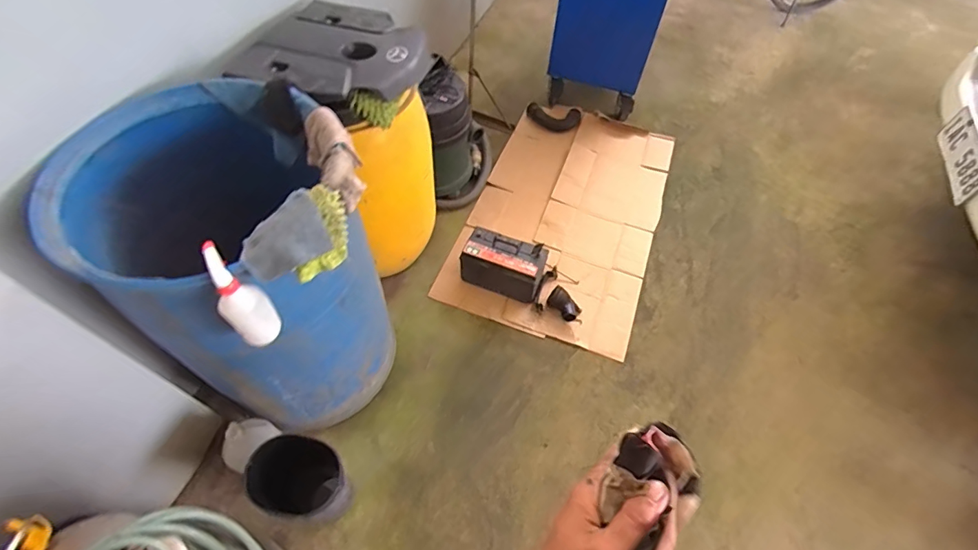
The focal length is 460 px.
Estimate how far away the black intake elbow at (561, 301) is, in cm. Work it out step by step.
Edge pixels: (550, 293), (579, 315)
True size ≈ 14.1 cm
Size in the image = sqrt((579 - 550)^2 + (315 - 293)^2) = 36 px
Depth = focal length * true size / size in the image = 460 * 14.1 / 36 = 180.2 cm
